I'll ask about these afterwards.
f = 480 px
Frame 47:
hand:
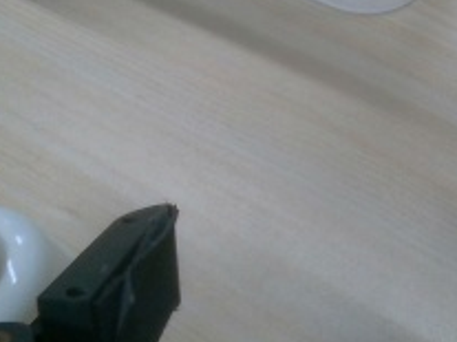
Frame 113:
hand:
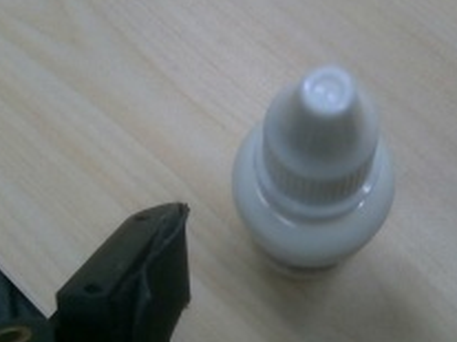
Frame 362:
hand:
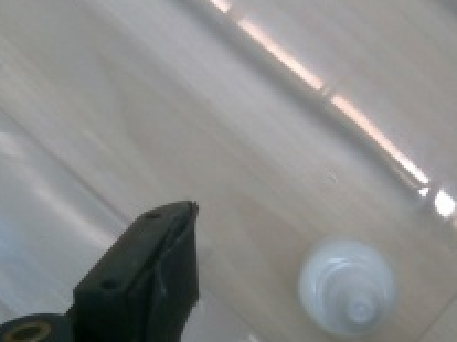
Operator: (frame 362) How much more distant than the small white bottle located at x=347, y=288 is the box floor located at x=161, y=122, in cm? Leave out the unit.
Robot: 2.9
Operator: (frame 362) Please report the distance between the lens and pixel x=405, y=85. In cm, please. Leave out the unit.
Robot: 19.9
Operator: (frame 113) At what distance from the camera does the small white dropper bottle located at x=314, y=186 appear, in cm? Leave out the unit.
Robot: 7.0
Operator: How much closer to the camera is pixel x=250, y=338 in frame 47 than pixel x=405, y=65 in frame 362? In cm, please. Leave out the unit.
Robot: 6.3
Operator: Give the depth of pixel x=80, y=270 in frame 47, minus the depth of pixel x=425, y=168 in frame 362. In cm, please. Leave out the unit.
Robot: -12.2
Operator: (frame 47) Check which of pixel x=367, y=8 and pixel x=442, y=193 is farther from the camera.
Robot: pixel x=367, y=8
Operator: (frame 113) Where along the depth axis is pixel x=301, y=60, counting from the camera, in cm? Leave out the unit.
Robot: 14.7
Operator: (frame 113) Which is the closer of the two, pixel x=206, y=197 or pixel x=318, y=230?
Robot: pixel x=318, y=230
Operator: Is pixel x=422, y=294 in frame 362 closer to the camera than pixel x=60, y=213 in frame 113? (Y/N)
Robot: N
